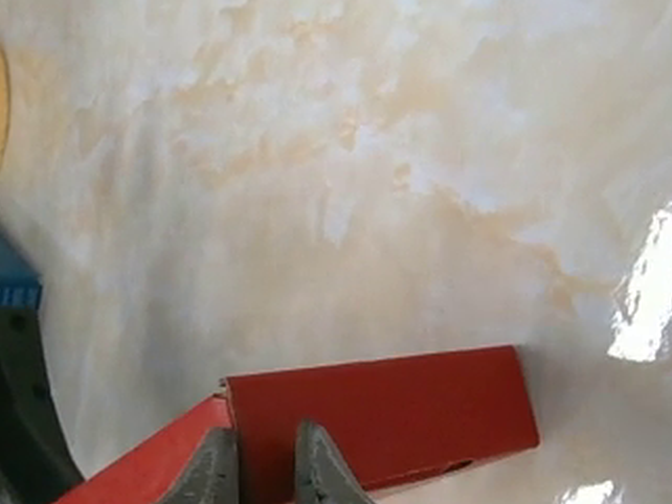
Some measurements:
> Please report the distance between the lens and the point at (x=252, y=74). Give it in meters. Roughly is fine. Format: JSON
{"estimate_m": 0.30}
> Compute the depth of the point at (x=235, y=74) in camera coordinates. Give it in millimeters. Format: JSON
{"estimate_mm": 310}
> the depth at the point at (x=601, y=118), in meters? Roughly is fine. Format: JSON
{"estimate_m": 0.19}
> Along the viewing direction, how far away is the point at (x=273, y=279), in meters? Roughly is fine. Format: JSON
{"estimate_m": 0.28}
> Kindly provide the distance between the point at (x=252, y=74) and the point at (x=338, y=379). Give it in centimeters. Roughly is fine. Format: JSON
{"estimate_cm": 16}
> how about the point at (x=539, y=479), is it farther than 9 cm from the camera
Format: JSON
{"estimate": true}
